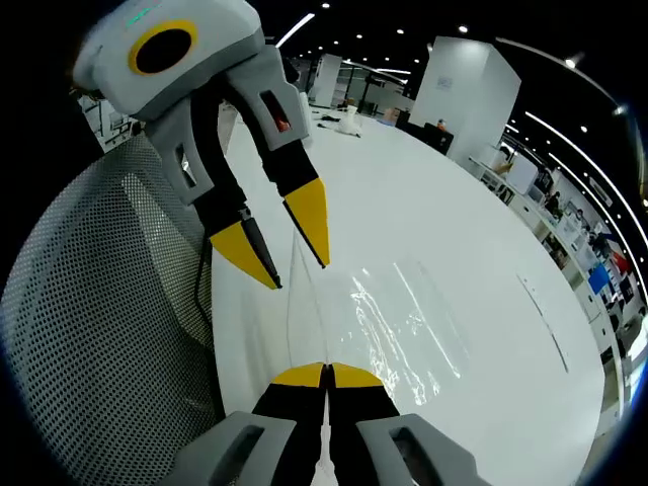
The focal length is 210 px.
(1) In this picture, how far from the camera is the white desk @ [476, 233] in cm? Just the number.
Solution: 43
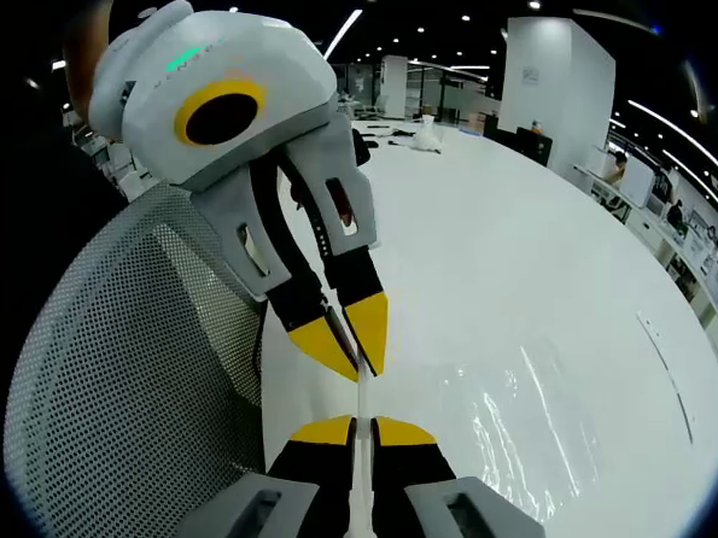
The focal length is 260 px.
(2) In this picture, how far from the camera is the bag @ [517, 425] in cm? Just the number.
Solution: 16
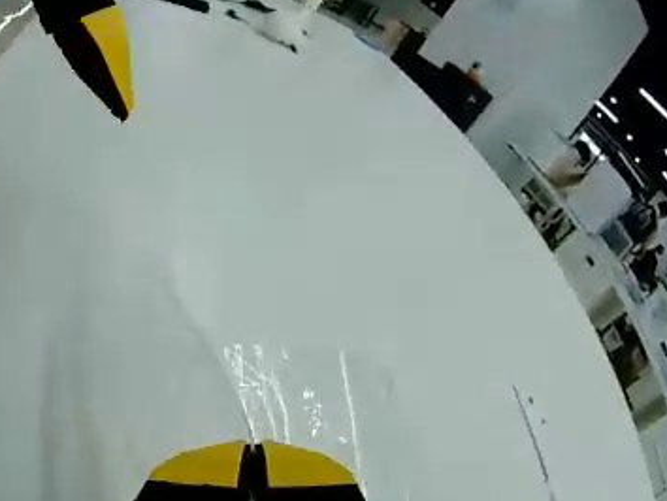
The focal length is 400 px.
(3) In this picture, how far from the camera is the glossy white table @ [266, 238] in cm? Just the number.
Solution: 33
